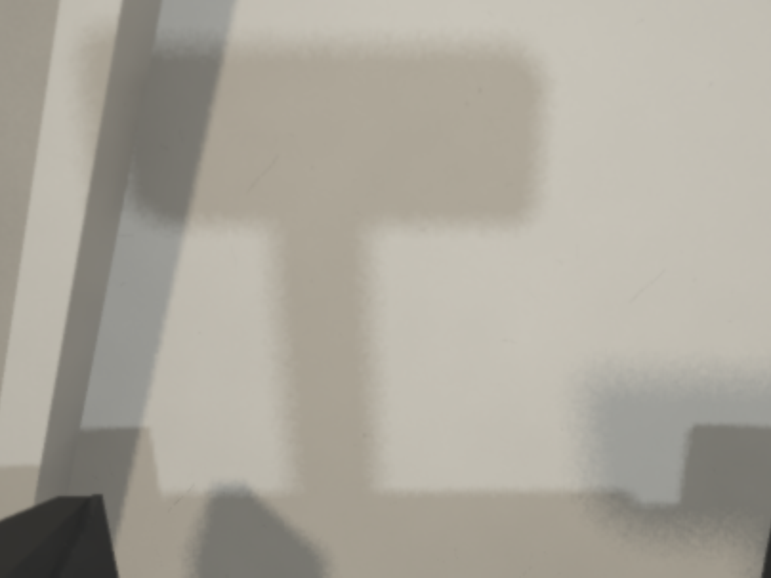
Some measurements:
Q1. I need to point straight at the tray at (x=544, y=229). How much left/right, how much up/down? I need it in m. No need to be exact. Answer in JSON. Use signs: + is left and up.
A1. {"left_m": -0.02, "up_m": 0.03}

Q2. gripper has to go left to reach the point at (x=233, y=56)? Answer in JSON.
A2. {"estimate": true}

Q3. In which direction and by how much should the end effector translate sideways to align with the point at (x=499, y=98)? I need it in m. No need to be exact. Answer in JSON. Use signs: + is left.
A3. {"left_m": -0.01}

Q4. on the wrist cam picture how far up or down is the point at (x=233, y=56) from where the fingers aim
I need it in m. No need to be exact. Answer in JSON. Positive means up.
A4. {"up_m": 0.06}

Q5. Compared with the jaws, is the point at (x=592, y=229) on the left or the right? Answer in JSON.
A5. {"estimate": "right"}

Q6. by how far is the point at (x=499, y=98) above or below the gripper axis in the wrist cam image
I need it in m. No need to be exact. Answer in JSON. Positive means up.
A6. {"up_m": 0.06}

